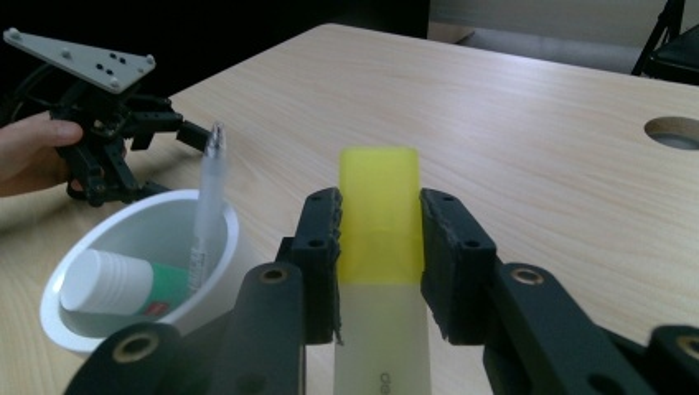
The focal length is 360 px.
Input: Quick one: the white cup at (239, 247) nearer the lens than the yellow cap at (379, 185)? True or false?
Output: false
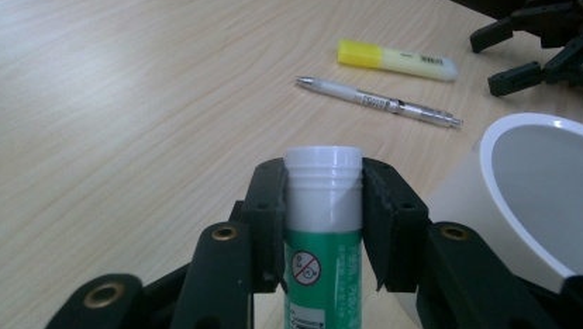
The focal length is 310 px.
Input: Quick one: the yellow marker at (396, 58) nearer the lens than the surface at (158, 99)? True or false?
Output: false
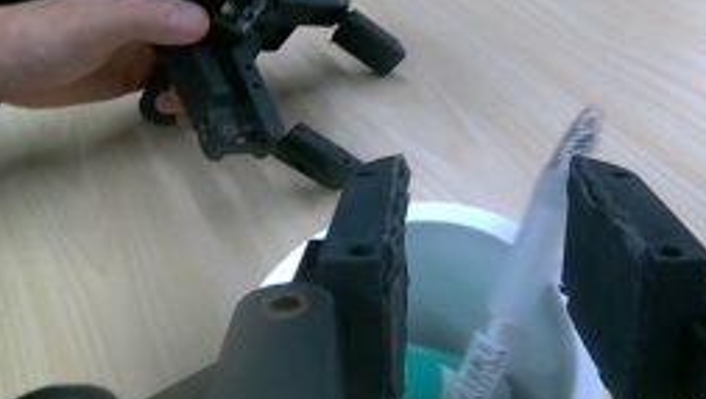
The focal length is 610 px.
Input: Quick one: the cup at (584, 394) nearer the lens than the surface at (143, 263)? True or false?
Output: true
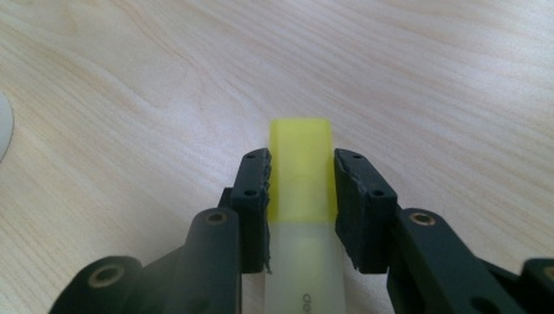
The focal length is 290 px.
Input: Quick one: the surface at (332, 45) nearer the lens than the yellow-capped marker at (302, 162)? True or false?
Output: false
